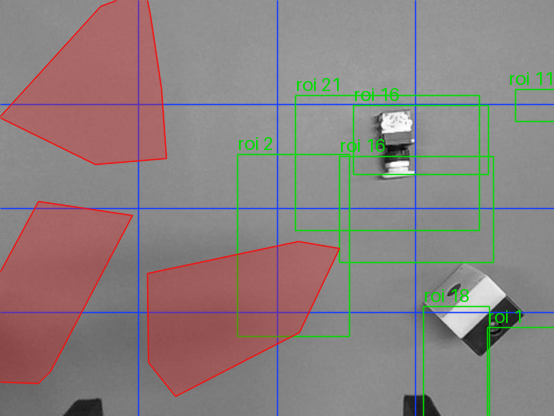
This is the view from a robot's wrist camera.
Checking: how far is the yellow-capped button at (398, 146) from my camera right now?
59.5cm

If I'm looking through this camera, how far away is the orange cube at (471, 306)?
56.0cm

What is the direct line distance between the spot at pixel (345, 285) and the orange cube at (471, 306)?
15.3cm

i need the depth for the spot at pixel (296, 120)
61.8cm

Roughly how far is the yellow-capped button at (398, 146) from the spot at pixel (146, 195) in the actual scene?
30.9cm

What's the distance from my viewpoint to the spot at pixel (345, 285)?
63.7cm

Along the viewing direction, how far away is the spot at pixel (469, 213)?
62.6cm

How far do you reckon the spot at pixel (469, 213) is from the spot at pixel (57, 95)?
52.3cm

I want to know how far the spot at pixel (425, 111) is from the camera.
61.5cm

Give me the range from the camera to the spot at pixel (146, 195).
62.9cm

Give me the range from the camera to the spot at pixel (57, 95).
62.0cm

